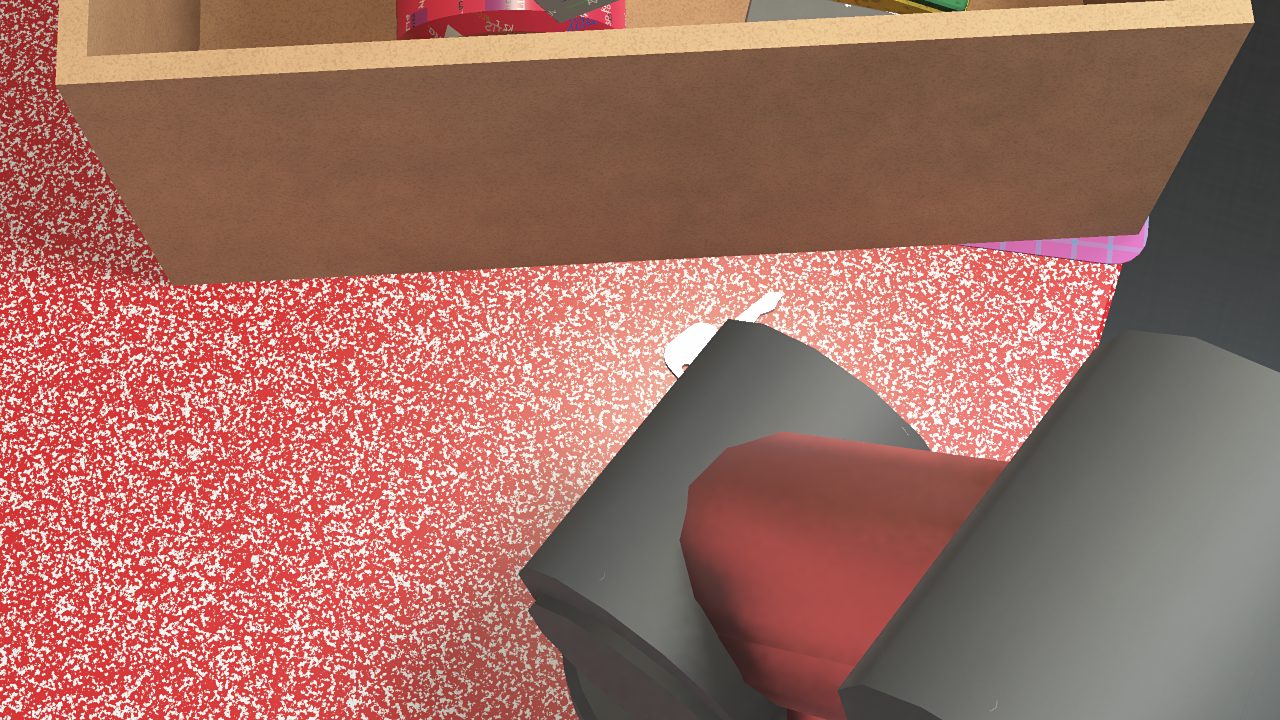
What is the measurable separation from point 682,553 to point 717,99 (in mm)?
171

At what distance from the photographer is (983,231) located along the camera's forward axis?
81.4 cm

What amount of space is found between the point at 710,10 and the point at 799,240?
11.2 cm

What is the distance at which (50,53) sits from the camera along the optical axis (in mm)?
857

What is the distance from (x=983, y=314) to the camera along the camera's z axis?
2.675 ft

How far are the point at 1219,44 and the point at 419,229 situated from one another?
29.4cm

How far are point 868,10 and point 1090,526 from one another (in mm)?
378

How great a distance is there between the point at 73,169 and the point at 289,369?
0.125 metres

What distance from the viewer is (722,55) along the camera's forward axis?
667 millimetres

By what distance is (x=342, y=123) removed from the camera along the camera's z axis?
69.7 centimetres

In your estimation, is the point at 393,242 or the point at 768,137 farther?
the point at 393,242

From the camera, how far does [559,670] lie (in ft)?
2.524

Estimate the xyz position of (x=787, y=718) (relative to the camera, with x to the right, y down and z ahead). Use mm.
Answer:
(44, 107, 626)

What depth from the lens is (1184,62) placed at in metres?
0.689

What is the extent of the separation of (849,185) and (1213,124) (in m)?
1.062

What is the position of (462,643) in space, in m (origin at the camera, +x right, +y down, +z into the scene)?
(-0.065, 0.105, 0.773)

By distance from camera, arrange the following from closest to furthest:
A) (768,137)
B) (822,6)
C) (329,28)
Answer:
(768,137) < (822,6) < (329,28)

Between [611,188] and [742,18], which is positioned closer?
[611,188]

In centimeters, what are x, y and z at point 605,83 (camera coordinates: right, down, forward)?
(-1.1, -9.0, 68.0)

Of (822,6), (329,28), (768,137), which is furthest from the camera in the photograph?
(329,28)

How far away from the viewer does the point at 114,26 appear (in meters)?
0.705

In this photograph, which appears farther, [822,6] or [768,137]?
[822,6]

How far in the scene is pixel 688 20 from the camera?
2.807 ft
